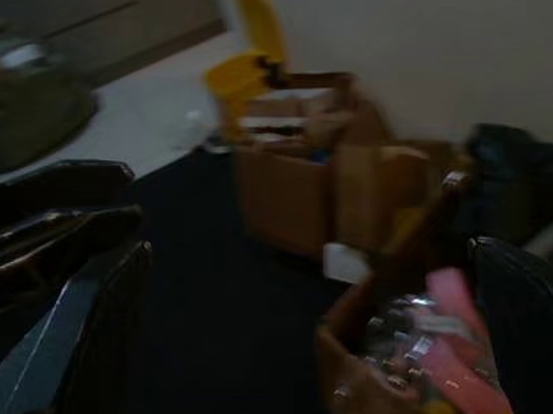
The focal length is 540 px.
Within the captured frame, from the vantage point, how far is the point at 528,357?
0.086 meters

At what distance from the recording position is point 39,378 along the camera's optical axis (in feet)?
0.226

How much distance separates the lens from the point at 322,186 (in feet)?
3.329

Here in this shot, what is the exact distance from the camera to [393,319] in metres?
0.660

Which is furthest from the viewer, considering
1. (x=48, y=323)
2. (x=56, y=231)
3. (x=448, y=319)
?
(x=448, y=319)

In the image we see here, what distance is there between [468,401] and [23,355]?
54.4cm

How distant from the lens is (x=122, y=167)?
238 mm

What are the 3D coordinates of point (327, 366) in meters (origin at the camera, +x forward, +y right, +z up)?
(0.709, 0.066, -0.205)

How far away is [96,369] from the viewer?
7.7 cm

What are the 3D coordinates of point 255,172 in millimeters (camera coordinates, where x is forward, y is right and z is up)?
(1113, -43, 72)

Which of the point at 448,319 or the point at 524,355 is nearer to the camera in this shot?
the point at 524,355

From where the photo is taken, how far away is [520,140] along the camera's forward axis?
0.737m

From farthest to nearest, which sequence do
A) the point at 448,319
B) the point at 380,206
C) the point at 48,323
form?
the point at 380,206 > the point at 448,319 > the point at 48,323

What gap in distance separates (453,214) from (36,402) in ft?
2.528

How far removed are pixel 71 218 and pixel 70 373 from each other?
0.118 metres

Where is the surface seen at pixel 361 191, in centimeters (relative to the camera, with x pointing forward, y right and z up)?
(95.5, 14.9, 2.8)

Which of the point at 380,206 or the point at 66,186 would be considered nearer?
the point at 66,186

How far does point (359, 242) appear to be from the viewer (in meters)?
0.986

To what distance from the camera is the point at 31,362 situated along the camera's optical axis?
0.071 m

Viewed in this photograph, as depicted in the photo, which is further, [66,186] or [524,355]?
[66,186]

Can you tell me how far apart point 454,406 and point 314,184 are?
533mm

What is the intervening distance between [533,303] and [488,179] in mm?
693
